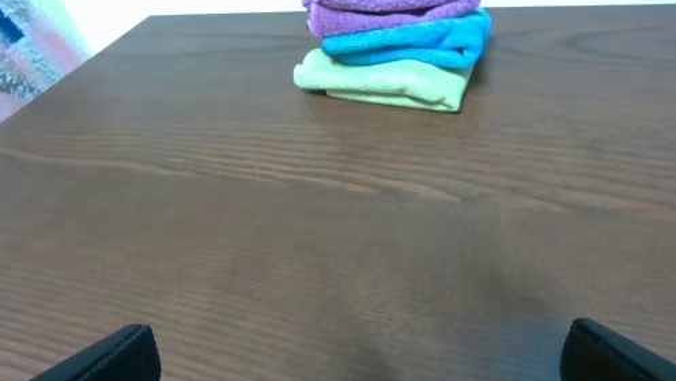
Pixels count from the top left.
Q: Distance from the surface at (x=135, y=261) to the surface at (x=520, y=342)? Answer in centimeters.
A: 25.7 cm
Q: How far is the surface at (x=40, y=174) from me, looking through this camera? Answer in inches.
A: 16.3 in
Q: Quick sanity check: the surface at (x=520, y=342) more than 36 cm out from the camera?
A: No
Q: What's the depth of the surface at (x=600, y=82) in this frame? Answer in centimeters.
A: 39.3 cm
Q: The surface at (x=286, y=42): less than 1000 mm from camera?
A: Yes
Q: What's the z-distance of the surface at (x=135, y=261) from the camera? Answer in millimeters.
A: 317 mm
